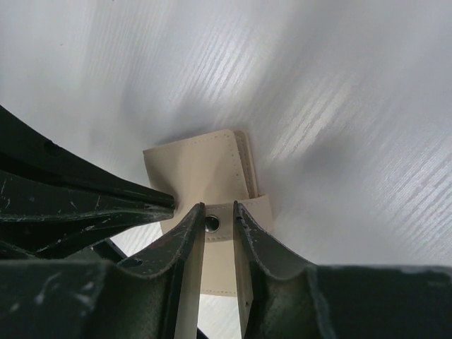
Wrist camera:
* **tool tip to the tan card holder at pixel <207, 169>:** 1.2 in.
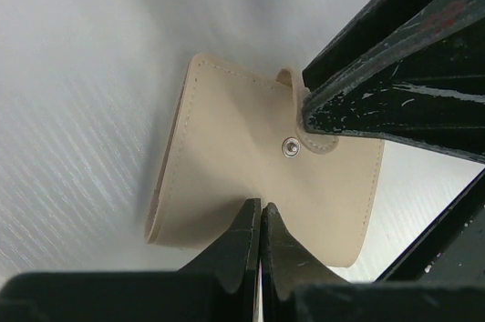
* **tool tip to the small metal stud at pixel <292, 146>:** 1.2 in.
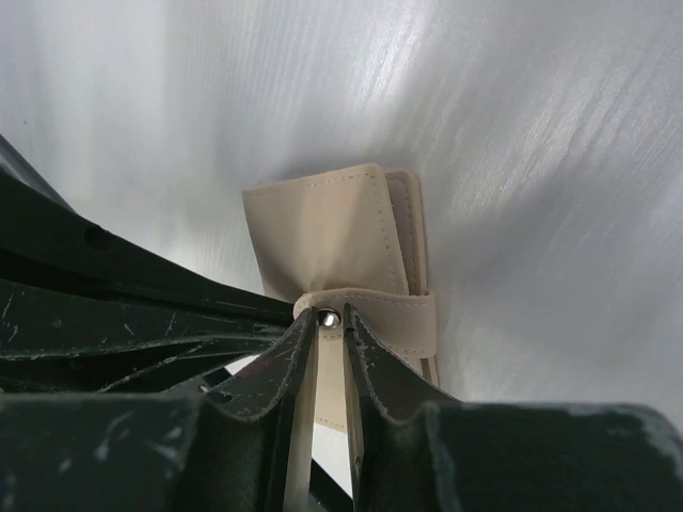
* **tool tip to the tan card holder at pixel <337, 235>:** 1.1 in.
